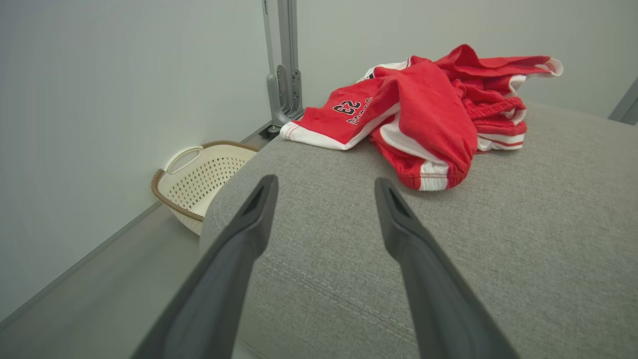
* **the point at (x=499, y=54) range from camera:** 579 mm
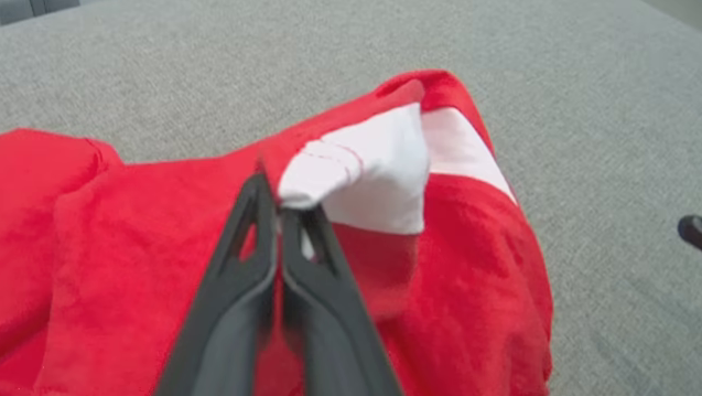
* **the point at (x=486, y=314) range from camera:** 168 mm
